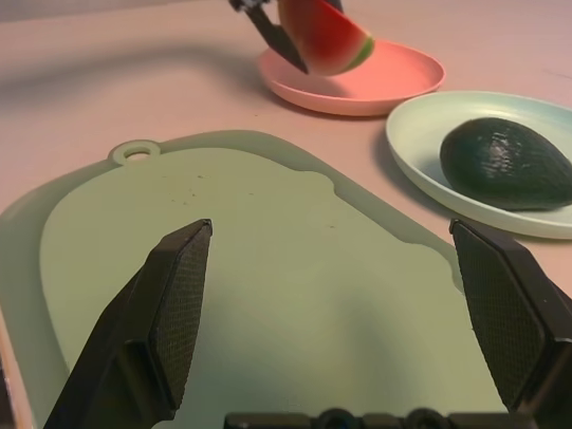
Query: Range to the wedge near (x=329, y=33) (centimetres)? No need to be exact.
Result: 35 centimetres
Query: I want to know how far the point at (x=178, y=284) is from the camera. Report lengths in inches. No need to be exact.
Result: 4 inches
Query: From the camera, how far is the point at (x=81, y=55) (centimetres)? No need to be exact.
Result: 48 centimetres
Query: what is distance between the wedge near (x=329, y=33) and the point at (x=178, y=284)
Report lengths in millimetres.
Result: 311 millimetres
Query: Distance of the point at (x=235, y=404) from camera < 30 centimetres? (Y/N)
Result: Y
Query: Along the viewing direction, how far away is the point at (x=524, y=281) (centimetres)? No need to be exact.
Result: 9 centimetres
